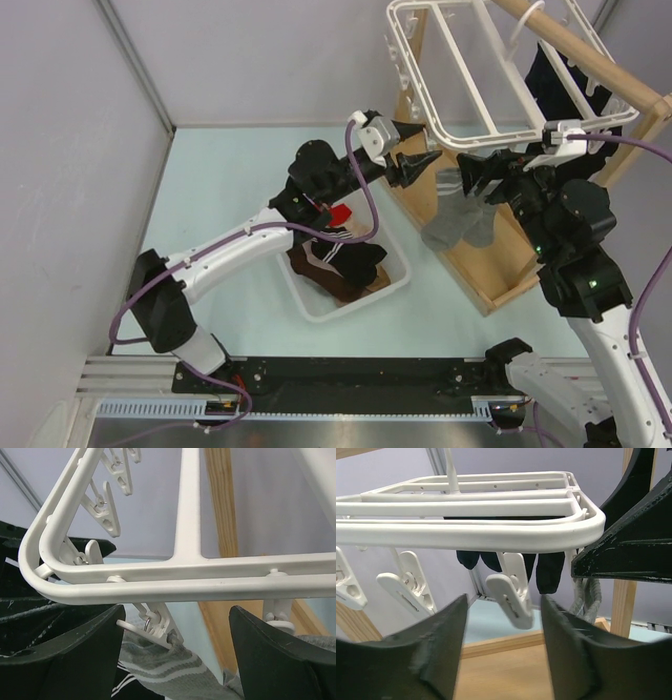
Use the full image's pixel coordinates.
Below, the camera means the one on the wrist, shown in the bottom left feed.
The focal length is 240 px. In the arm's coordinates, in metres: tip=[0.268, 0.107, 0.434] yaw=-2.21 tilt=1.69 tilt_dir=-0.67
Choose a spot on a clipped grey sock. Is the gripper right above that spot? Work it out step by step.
Clipped grey sock: at (185, 668)
Where the gripper would land: (176, 609)
Error right in the picture ≈ -0.005 m, ignoring height (the point only appears right of the landing spot because of the viewpoint)
Error up in the picture ≈ -0.020 m
Picture right, in the arm's axes = (cos(yaw), sin(yaw)) = (cos(-2.21), sin(-2.21)) = (-0.597, -0.803)
Picture up, in the arm's axes = (-sin(yaw), cos(yaw)) = (0.803, -0.597)
Move = error right × picture right + error up × picture up = -0.005 × (-0.597, -0.803) + (-0.020) × (0.803, -0.597) = (-0.013, 0.016) m
Target = tip + move = (0.268, 0.107) + (-0.013, 0.016) = (0.255, 0.123) m
Length of the move = √((-0.013)² + 0.016²) = 0.021 m
Lined up (within 0.02 m)? 0.021 ≥ 0.02, so no
